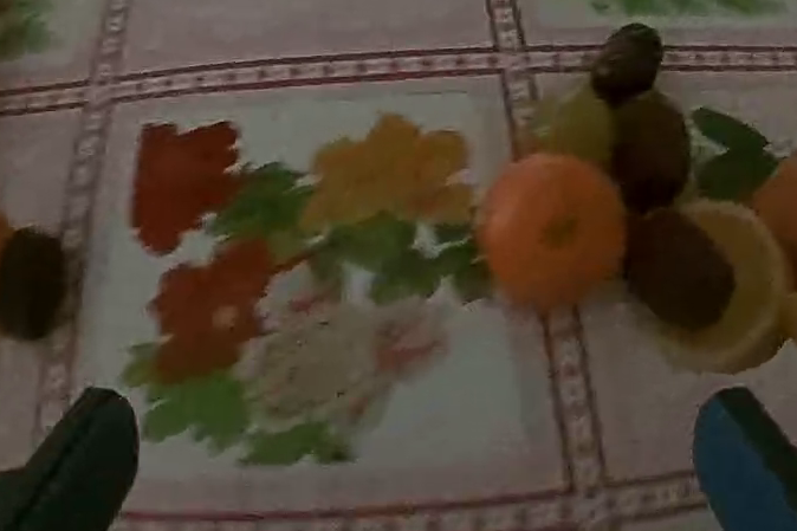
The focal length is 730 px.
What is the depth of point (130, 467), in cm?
10.2
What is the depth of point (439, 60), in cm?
20.4
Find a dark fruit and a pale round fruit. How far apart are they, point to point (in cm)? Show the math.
Dark fruit: at (676, 270), depth ~ 15.4 cm
Pale round fruit: at (750, 334), depth ~ 16.3 cm
Offset in the image plane ~ 3.0 cm
Depth offset = 16.3 - 15.4 = 0.9 cm
Straight-line distance = sqrt(offset in the image plane**2 + depth offset**2) = sqrt(3.0**2 + 0.9**2) = 3.1 cm
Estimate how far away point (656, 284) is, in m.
0.157
